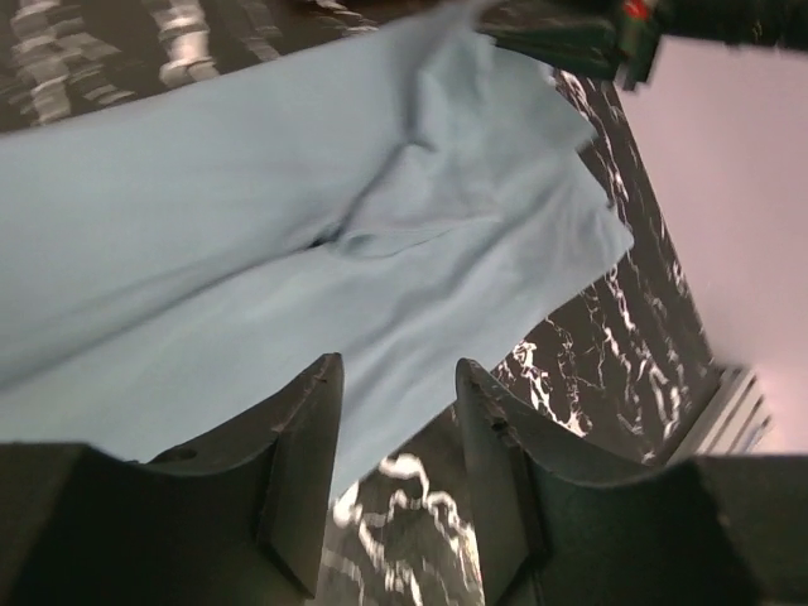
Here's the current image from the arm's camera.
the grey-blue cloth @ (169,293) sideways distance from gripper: 0.119 m to the left
